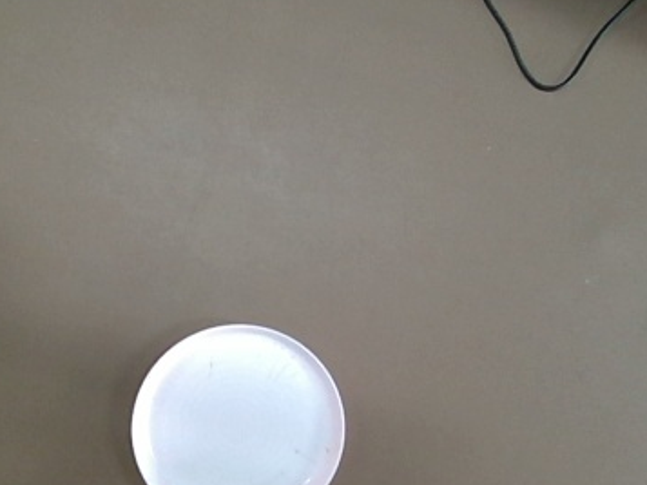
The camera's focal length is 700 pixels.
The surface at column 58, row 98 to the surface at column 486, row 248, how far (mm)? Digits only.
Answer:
403
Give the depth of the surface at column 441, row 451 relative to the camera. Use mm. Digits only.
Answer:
648
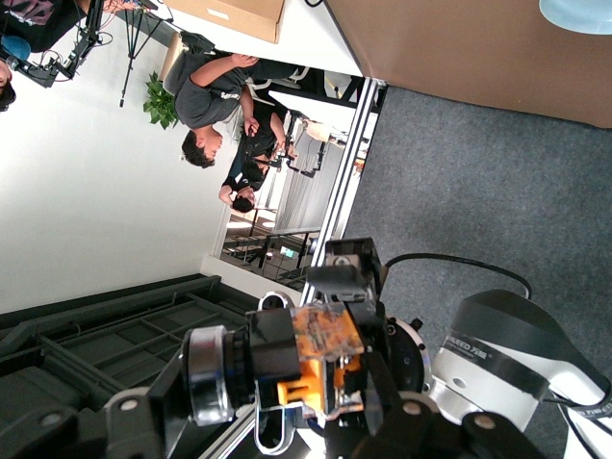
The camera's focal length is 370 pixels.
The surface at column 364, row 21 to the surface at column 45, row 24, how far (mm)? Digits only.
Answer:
1224
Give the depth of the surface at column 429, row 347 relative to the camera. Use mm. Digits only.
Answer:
1317
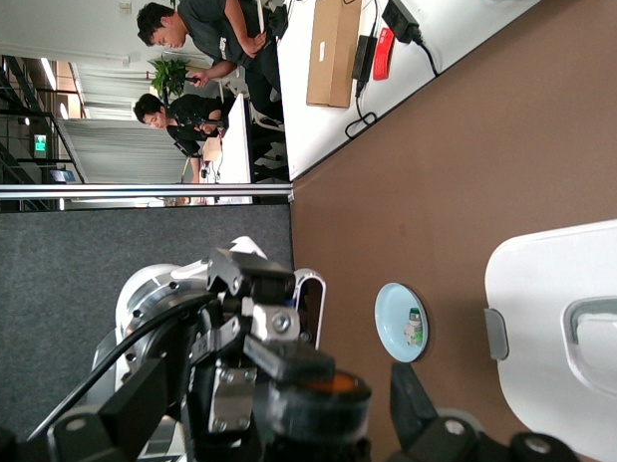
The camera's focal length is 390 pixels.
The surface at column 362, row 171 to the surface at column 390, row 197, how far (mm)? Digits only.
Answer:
145
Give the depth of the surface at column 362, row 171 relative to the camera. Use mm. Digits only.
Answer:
1050
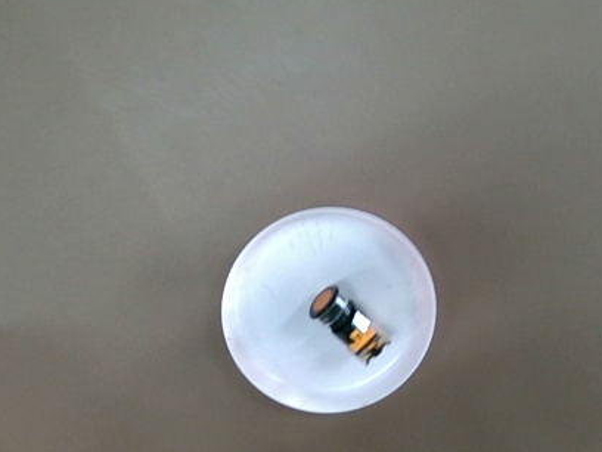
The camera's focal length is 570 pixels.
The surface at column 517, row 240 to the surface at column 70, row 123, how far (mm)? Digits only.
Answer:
398
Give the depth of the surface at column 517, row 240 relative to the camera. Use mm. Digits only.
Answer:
504
